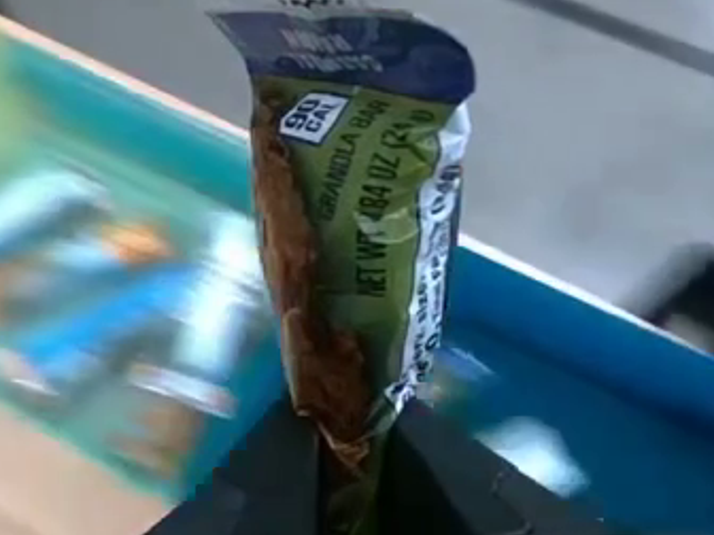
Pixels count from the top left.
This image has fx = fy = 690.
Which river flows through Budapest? The Danube flows through Budapest.
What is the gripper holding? A wrapped granola bar.
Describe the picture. A dark gripper holds up a crinkled, mostly green and brown snack wrapper above blue and teal bins with blurry items inside.
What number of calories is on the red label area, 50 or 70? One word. 90
Which lies at the greater depth: pixel x=392, y=177 or pixel x=107, y=194? pixel x=107, y=194
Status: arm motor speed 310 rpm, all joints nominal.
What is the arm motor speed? The arm motor speed is 310 rpm.
